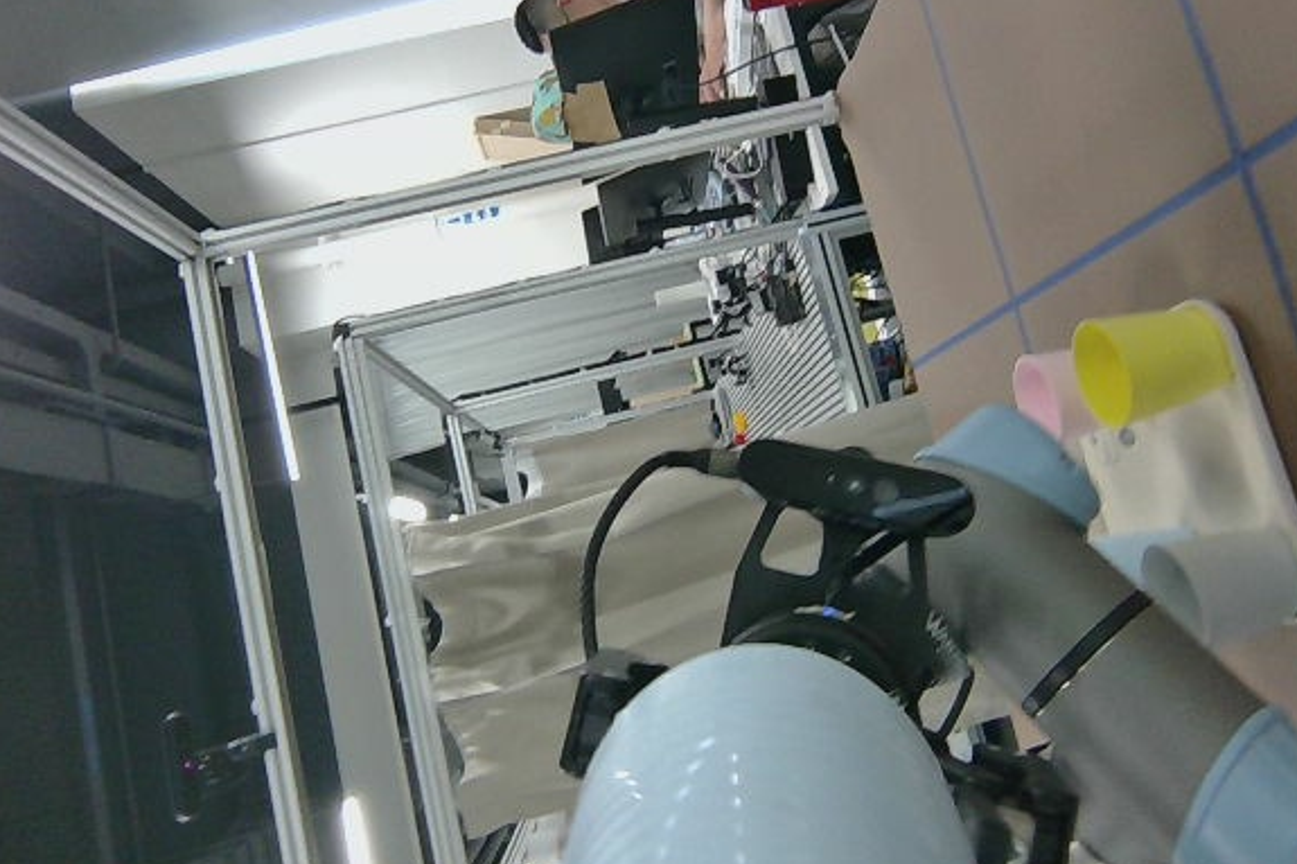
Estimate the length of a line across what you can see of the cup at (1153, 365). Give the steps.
Actual size ≈ 6.6 cm
Endpoints: (1140, 314), (1165, 410)
Apparent size = √((1165 − 1140)² + (410 − 314)²) = 99 px
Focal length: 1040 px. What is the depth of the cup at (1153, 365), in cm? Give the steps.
Depth = focal length × actual size / apparent size = 1040 × 6.6 / 99 = 69.3 cm
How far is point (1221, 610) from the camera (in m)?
0.653
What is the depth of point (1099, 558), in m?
0.476
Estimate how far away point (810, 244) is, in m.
2.085
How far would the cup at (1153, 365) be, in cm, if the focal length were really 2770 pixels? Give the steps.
Depth = focal length × actual size / apparent size = 2770 × 6.6 / 99 = 184.7 cm
